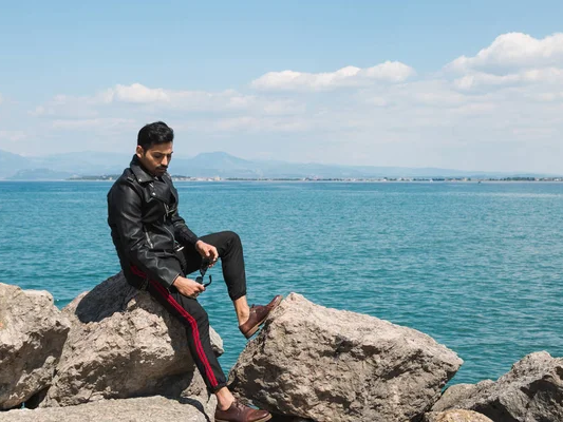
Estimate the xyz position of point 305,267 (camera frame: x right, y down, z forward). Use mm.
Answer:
(1322, 3082, 34348)

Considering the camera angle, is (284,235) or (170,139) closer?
(170,139)

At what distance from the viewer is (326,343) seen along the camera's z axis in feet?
25.0

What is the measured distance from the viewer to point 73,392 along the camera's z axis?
7395 mm

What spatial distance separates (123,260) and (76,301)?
1.74m

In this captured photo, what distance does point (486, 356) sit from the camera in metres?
17.7

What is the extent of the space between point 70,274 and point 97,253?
926 cm

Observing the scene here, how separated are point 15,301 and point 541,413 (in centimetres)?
650

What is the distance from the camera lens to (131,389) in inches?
299

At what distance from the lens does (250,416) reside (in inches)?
281

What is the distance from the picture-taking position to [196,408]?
7192 mm

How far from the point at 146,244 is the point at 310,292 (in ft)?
66.5

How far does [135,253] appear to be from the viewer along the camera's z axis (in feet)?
23.1

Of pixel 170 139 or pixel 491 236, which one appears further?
pixel 491 236

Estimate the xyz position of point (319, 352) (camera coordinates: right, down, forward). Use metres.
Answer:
(0.46, 1.72, 7.64)

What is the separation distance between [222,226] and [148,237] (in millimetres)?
59801

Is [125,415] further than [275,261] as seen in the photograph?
No

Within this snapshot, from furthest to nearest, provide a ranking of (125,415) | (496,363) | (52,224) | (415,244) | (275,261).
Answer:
(52,224)
(415,244)
(275,261)
(496,363)
(125,415)

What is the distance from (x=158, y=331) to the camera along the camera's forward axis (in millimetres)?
7370

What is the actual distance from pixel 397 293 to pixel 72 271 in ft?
58.1

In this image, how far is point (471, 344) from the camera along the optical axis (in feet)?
61.6

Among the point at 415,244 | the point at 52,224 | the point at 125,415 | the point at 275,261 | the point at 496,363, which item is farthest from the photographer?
the point at 52,224

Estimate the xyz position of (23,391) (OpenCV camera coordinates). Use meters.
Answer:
(-2.93, 2.06, 7.10)
